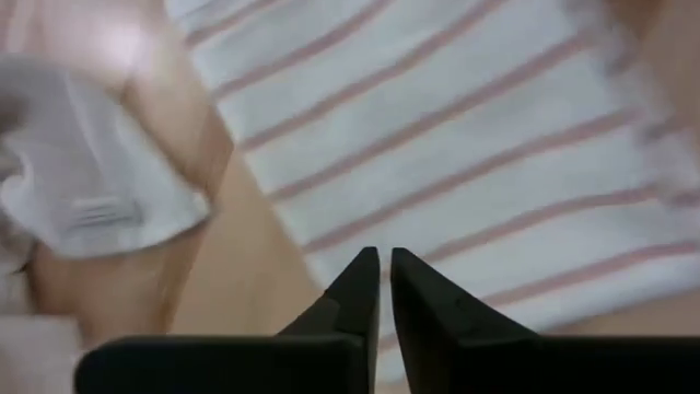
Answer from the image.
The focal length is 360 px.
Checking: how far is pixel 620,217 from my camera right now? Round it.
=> roughly 17 cm
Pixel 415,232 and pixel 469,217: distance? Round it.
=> roughly 3 cm
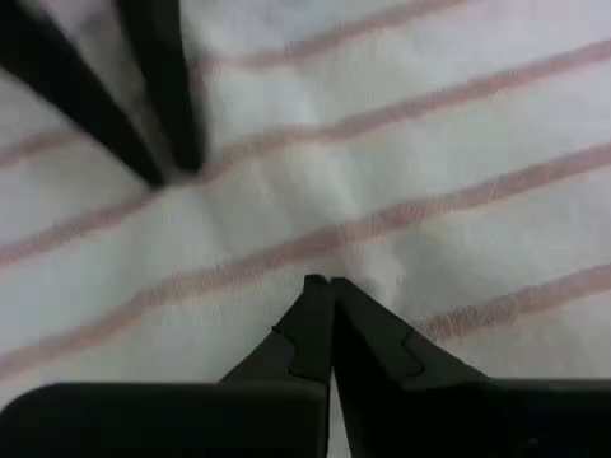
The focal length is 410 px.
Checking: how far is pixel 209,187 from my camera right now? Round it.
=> roughly 13 cm
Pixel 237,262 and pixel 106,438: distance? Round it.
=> roughly 9 cm
